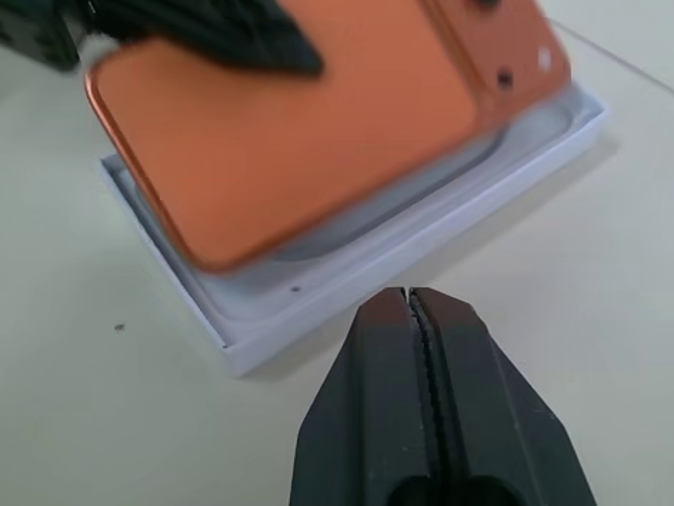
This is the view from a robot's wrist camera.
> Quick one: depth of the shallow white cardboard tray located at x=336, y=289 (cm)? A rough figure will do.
18 centimeters
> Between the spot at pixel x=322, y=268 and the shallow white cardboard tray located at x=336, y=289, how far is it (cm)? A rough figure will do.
1 centimeter
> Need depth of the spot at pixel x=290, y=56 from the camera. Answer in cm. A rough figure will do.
17 centimeters
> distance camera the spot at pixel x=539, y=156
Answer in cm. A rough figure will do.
21 centimeters
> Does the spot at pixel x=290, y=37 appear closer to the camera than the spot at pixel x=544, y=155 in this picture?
Yep
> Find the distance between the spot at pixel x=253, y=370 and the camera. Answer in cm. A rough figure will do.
17 centimeters
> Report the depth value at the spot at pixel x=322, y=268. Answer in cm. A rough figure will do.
18 centimeters
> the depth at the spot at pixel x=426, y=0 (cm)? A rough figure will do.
19 centimeters
